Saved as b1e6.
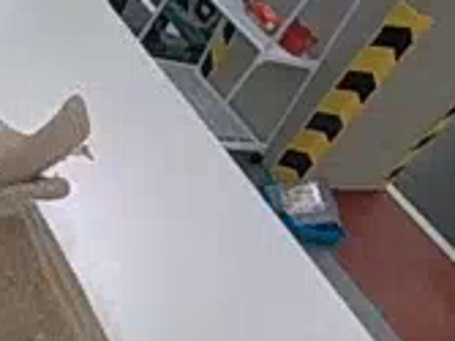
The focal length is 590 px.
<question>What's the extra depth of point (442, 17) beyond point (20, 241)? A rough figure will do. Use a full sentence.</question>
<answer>Relative to the camera, point (442, 17) is deeper than point (20, 241) by 1.88 metres.</answer>
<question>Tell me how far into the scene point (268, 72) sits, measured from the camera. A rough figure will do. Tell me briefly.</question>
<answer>Point (268, 72) sits 2.42 metres from the camera.</answer>
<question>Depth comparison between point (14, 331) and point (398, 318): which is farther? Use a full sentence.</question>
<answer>Depth comparison of point (14, 331) and point (398, 318): the farther is point (398, 318).</answer>
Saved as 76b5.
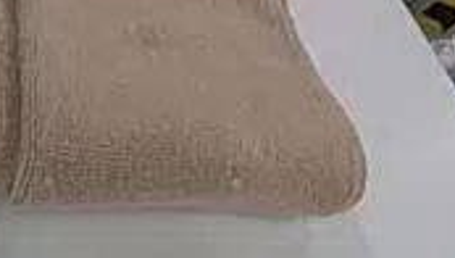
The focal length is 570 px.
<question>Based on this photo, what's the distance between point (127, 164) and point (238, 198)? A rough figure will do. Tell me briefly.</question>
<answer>The estimated distance from point (238, 198) to point (127, 164) is 0.06 metres.</answer>
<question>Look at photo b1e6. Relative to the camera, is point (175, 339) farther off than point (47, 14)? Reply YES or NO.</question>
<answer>NO</answer>
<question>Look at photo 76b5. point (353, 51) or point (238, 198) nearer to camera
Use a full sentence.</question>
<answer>When point (353, 51) and point (238, 198) are compared by distance to the camera, the closer is point (238, 198).</answer>
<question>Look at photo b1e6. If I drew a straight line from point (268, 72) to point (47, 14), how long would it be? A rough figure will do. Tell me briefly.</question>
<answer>The straight-line distance between point (268, 72) and point (47, 14) is 1.92 metres.</answer>
